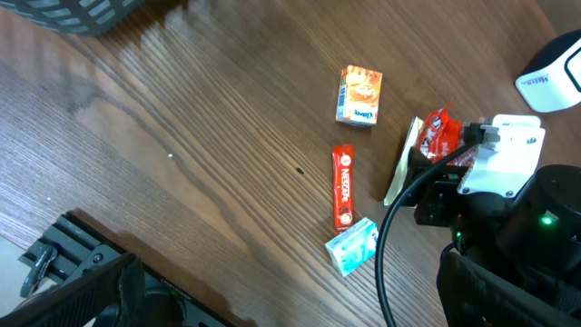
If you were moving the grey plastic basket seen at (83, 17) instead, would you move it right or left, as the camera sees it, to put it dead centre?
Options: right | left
right
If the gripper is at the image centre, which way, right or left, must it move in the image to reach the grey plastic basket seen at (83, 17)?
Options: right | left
left
